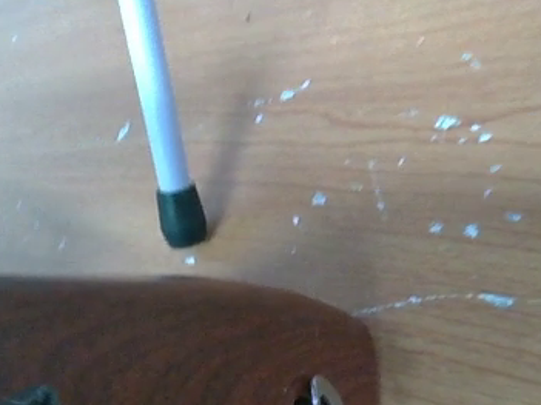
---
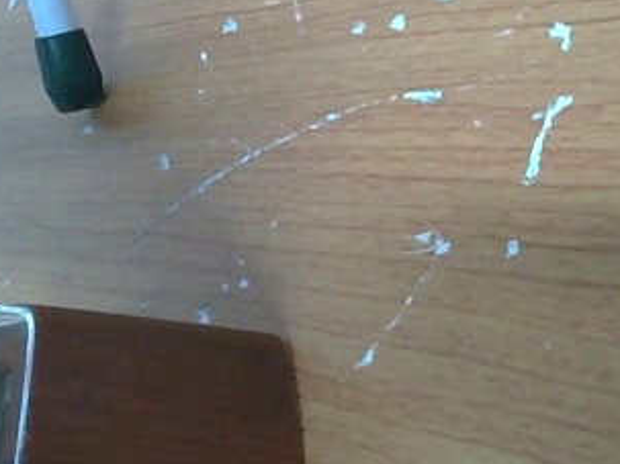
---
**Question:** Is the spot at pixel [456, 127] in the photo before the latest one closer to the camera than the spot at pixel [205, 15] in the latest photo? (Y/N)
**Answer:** Y

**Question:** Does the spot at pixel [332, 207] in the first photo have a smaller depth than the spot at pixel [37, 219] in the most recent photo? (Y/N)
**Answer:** Y

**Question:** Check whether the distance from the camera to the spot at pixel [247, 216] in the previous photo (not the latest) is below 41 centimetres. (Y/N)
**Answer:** Y

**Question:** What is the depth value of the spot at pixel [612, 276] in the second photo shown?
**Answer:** 15 centimetres

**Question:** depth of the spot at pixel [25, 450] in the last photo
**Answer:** 13 centimetres

